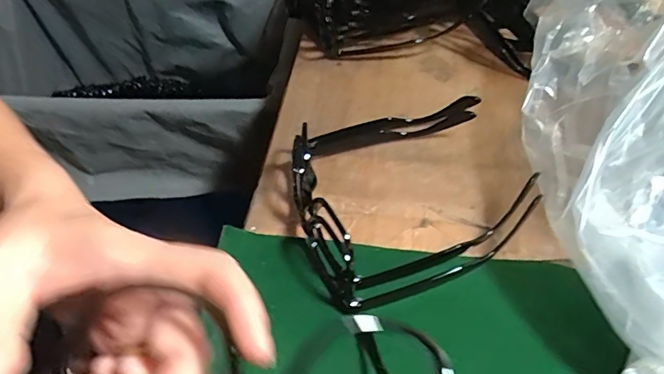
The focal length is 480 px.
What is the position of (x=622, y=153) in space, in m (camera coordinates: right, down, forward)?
(0.181, -0.021, 0.301)

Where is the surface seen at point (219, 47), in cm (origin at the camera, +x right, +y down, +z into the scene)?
(-22.7, -28.2, 98.0)

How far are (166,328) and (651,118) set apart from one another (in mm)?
300

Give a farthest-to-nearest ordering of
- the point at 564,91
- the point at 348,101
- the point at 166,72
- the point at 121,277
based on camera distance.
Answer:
1. the point at 166,72
2. the point at 348,101
3. the point at 564,91
4. the point at 121,277

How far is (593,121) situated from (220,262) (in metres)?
0.31

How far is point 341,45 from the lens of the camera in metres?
0.48

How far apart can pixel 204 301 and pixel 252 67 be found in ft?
2.89

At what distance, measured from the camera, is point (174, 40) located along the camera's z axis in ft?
3.13

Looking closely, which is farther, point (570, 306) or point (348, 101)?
point (348, 101)

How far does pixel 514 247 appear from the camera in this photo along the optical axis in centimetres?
34.7

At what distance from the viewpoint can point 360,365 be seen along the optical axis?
0.29 m

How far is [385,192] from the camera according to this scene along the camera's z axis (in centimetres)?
38.5

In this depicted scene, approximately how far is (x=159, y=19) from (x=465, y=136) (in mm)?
732

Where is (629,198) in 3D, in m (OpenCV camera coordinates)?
(0.186, 0.007, 0.303)

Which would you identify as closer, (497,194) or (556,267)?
(556,267)

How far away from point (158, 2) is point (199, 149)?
1.425 feet

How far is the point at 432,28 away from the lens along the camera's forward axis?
48.1 centimetres

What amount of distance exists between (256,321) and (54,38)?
1089mm

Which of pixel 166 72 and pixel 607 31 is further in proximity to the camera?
pixel 166 72

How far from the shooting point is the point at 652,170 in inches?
11.62

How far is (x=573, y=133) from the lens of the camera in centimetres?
36.5

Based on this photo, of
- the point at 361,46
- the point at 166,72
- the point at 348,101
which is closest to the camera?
the point at 348,101

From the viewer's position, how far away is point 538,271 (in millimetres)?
330
